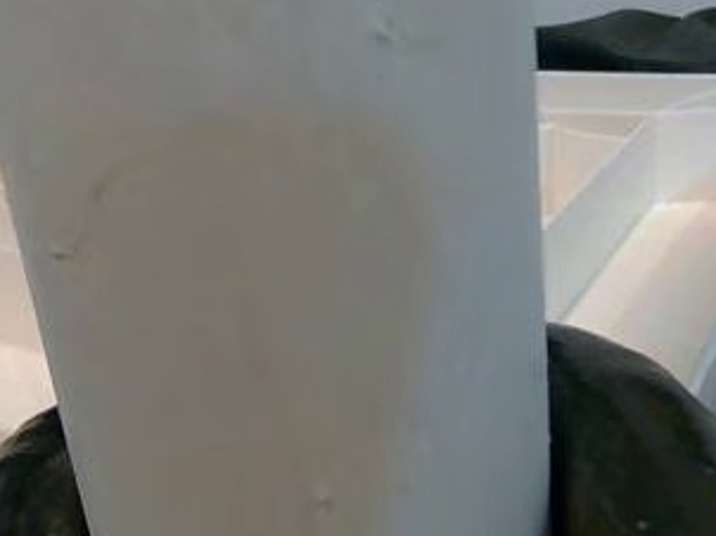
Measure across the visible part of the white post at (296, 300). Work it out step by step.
Physical size ≈ 3.4 cm
Edges: (41, 319), (540, 282)
Apparent size = sqrt((540 - 41)^2 + (319 - 282)^2) = 500 px
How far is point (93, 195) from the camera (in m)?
0.059
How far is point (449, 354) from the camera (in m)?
0.061
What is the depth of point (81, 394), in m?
0.064
